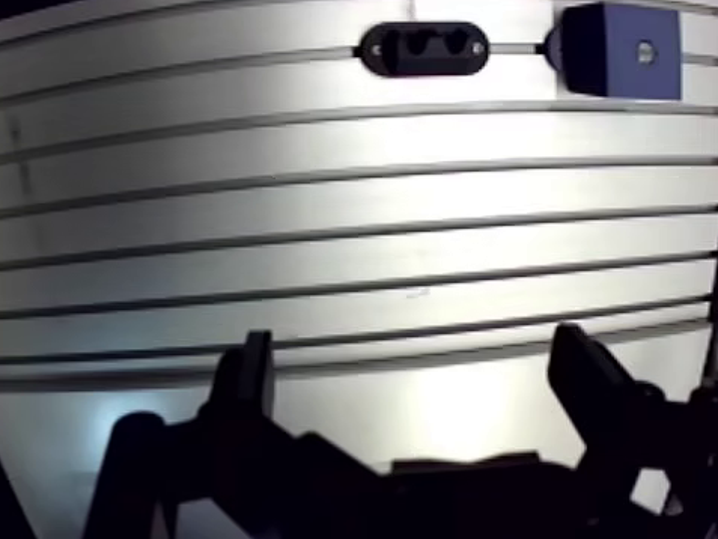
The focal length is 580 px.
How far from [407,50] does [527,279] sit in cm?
23.3

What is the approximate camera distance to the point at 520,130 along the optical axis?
0.471m

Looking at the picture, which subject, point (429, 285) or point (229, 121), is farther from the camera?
point (429, 285)

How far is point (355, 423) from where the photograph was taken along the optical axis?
0.541m

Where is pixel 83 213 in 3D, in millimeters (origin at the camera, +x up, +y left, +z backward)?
(50, 237, -458)

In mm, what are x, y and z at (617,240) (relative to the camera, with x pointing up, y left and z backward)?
(28, -249, -515)

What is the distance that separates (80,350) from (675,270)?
596 mm

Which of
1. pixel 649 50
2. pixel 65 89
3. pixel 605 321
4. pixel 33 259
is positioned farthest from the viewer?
pixel 605 321

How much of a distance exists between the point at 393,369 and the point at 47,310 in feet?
1.089

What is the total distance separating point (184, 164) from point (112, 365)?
20.8 cm

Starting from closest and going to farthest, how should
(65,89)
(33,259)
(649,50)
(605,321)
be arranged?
(649,50) → (65,89) → (33,259) → (605,321)

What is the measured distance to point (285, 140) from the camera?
1.495 ft

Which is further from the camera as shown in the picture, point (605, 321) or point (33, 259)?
point (605, 321)

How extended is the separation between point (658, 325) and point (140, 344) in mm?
522

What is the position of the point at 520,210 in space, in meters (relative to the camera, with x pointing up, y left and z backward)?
(0.052, -0.142, -0.496)

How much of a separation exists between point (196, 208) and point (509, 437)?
0.382m

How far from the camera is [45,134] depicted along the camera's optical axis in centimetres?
42.9

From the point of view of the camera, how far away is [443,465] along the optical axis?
569 millimetres

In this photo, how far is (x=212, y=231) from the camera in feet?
1.557

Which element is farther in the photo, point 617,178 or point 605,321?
point 605,321

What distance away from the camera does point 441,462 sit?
0.569 m

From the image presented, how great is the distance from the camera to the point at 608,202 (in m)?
0.501

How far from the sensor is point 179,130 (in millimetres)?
448
